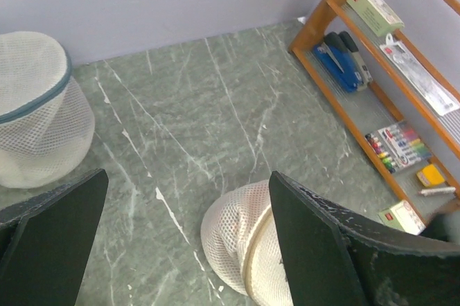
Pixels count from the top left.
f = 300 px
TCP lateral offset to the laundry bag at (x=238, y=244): right 52 mm
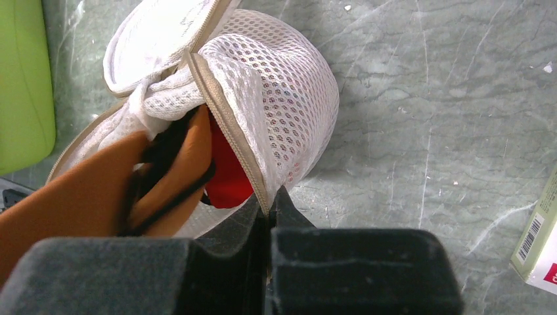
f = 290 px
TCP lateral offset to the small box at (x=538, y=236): right 159 mm
